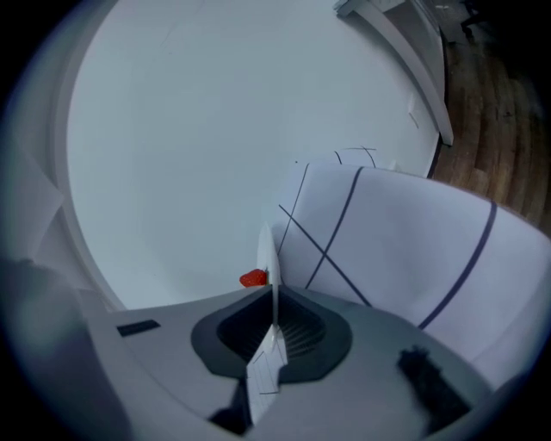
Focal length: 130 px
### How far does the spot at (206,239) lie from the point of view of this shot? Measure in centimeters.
24.9 cm

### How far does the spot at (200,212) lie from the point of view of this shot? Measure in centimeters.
23.1 cm

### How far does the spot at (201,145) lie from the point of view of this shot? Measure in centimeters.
17.9 cm

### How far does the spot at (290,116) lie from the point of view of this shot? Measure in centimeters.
18.5 cm

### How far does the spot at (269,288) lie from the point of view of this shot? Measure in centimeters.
9.4 cm

